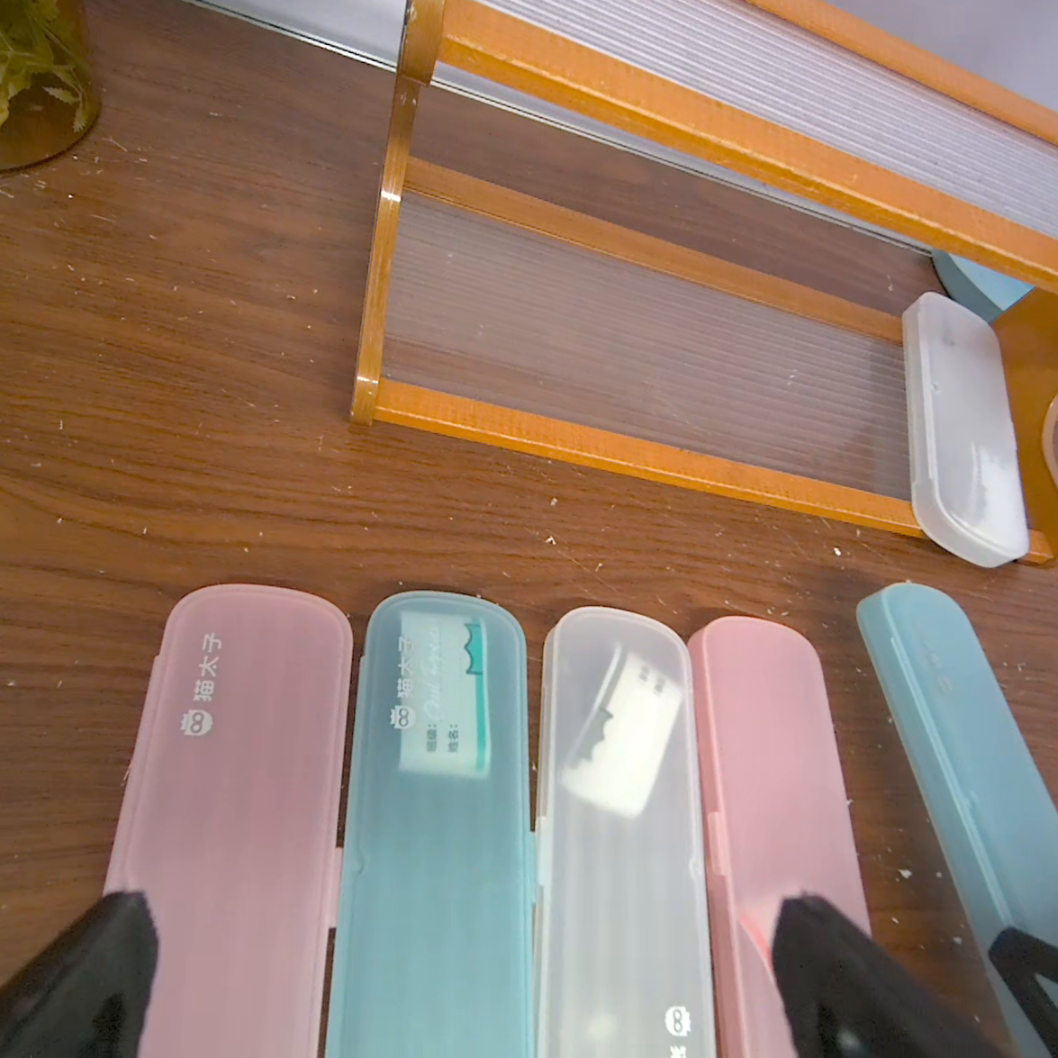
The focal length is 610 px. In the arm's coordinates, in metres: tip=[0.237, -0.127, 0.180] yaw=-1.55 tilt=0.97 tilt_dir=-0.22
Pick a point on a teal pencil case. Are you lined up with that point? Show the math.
Teal pencil case: pixel (430, 962)
Going straight down, the gripper lands at: (346, 898)
Gap right in the picture ~ 0.032 m
Gap up in the picture ~ -0.020 m
Picture right, in the arm's axes = (cos(yaw), sin(yaw)) = (cos(-1.55), sin(-1.55)) = (0.021, -1.000)
Picture up, in the arm's axes = (-sin(yaw), cos(yaw)) = (1.000, 0.021)
Move = gap right * picture right + gap up * picture up = 0.032 * (0.021, -1.000) + (-0.020) * (1.000, 0.021) = (-0.019, -0.032) m
New position = tip + move = (0.237, -0.127) + (-0.019, -0.032) = (0.218, -0.159) m
Length of the move = sqrt((-0.019)**2 + (-0.032)**2) = 0.037 m
Lined up (within 0.02 m)? 0.037 >= 0.02, so no
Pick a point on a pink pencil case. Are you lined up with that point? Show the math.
Pink pencil case: pixel (779, 830)
Going straight down, the gripper lands at: (346, 898)
Gap right in the picture ~ 0.196 m
Gap up in the picture ~ 0.025 m
Picture right, in the arm's axes = (cos(yaw), sin(yaw)) = (cos(-1.55), sin(-1.55)) = (0.021, -1.000)
Picture up, in the arm's axes = (-sin(yaw), cos(yaw)) = (1.000, 0.021)
Move = gap right * picture right + gap up * picture up = 0.196 * (0.021, -1.000) + 0.025 * (1.000, 0.021) = (0.029, -0.195) m
New position = tip + move = (0.237, -0.127) + (0.029, -0.195) = (0.266, -0.322) m
Length of the move = sqrt(0.029**2 + (-0.195)**2) = 0.197 m
Lined up (within 0.02 m)? 0.197 >= 0.02, so no
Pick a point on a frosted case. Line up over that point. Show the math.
Frosted case: pixel (622, 928)
Going straight down, the gripper lands at: (346, 898)
Gap right in the picture ~ 0.113 m
Gap up in the picture ~ -0.011 m
Picture right, in the arm's axes = (cos(yaw), sin(yaw)) = (cos(-1.55), sin(-1.55)) = (0.021, -1.000)
Picture up, in the arm's axes = (-sin(yaw), cos(yaw)) = (1.000, 0.021)
Move = gap right * picture right + gap up * picture up = 0.113 * (0.021, -1.000) + (-0.011) * (1.000, 0.021) = (-0.009, -0.113) m
New position = tip + move = (0.237, -0.127) + (-0.009, -0.113) = (0.228, -0.240) m
Length of the move = sqrt((-0.009)**2 + (-0.113)**2) = 0.113 m
Lined up already (within 0.02 m)? 0.113 >= 0.02, so no
